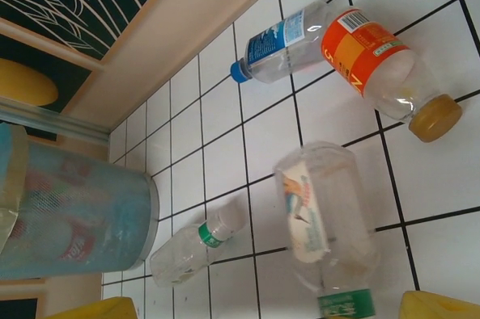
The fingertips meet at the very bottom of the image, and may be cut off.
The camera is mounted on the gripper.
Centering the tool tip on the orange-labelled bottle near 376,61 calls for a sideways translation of 103 millimeters to the right.
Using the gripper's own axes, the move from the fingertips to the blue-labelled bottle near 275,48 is 17 millimeters to the right, 57 millimeters up and 355 millimeters forward.
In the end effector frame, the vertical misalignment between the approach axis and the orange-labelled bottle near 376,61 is 51 millimeters up.
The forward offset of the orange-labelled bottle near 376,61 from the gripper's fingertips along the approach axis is 241 millimeters.
